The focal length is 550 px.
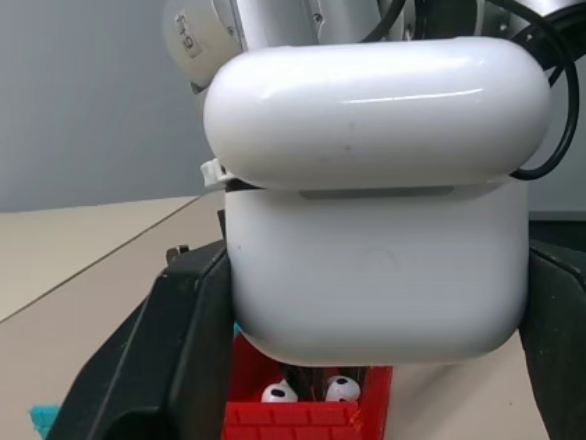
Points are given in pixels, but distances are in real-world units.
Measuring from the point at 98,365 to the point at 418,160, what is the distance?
49mm

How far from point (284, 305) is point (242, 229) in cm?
1.4

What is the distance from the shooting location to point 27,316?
0.432 meters

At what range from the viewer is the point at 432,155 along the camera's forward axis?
74 millimetres

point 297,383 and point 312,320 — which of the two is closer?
point 312,320

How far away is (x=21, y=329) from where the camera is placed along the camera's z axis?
0.409 metres

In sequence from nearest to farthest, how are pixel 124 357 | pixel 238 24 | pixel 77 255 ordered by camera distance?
pixel 124 357 < pixel 238 24 < pixel 77 255

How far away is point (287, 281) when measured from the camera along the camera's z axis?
0.087m

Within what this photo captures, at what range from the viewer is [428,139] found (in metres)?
0.073

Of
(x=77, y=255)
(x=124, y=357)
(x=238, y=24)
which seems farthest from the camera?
(x=77, y=255)

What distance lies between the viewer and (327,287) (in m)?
0.086

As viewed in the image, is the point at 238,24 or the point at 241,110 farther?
the point at 238,24

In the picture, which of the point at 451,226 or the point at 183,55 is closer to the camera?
the point at 451,226

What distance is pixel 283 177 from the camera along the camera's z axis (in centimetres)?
7.9

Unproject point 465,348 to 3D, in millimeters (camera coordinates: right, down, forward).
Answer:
(27, 20, 83)

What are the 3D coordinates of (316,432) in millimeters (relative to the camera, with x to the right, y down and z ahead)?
(9, 77, 197)

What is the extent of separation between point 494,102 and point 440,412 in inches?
7.55

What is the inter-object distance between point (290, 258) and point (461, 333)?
29 millimetres

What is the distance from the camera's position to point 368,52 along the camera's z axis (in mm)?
75

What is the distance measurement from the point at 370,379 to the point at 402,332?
17.0cm

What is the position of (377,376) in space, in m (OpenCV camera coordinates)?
(0.039, 0.071, 0.246)

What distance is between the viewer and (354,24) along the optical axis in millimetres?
257
